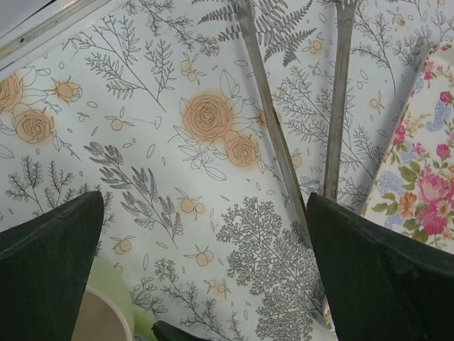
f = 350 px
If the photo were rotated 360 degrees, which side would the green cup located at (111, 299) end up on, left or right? Left
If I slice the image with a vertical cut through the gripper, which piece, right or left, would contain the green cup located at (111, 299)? Left
